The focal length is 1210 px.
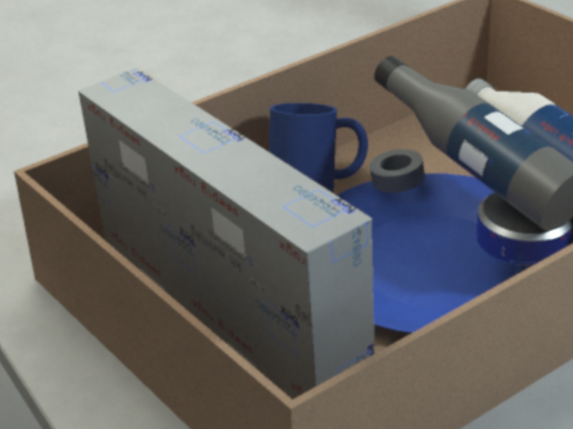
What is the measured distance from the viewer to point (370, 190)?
121.0 centimetres

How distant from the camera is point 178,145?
0.939 m

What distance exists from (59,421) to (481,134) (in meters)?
0.431

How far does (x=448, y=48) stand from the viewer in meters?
1.358

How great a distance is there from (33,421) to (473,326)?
5.057 feet

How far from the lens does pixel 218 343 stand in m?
0.864

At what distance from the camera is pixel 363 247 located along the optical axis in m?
0.851

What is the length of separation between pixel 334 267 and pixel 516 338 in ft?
0.625

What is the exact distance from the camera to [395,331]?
105.1cm

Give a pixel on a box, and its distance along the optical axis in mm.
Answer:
(231, 233), 894 mm

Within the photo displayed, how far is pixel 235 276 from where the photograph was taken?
0.919 metres

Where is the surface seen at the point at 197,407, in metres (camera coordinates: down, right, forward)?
(0.149, -0.069, 0.934)

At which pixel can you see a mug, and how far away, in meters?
(313, 141), 1.154 meters

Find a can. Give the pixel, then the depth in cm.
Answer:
[517, 234], 103.8 cm

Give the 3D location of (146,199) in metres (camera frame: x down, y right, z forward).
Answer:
(-0.012, -0.115, 0.997)

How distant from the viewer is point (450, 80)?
4.537 ft
